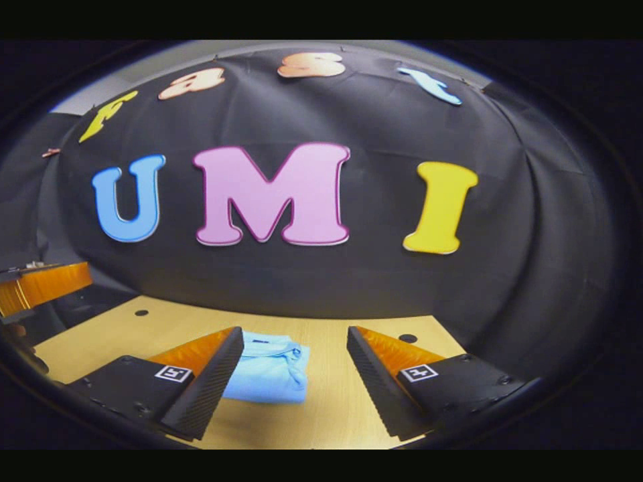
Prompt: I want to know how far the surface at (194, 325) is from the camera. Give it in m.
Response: ~0.578 m

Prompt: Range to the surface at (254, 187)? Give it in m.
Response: ~0.547 m

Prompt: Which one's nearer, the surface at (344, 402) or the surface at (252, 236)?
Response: The surface at (344, 402)

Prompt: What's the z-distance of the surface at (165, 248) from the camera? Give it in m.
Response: ~0.568 m

